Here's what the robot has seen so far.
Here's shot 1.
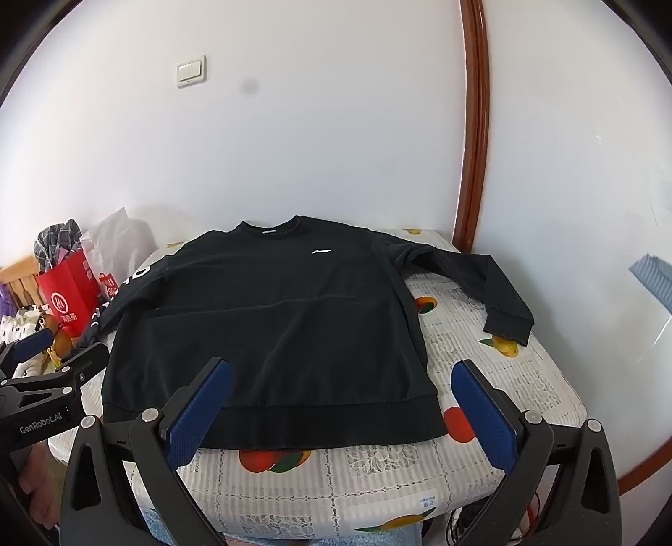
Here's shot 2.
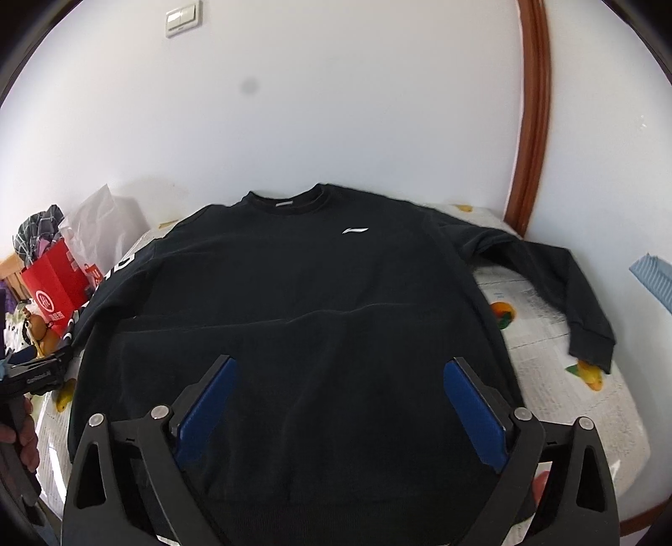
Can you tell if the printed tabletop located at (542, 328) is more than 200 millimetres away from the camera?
yes
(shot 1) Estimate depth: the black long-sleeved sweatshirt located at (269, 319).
399 millimetres
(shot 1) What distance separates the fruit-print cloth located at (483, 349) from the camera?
365 millimetres
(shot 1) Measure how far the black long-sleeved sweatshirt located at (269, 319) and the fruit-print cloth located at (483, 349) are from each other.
348 millimetres
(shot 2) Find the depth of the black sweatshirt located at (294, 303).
310 millimetres
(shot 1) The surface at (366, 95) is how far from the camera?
557 millimetres
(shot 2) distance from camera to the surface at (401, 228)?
457 millimetres
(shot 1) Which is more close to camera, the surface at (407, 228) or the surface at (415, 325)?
the surface at (415, 325)
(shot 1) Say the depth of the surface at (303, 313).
408 millimetres
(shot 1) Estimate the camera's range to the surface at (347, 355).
343 millimetres
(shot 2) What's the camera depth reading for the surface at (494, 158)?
509 millimetres
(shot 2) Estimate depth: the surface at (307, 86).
410 millimetres
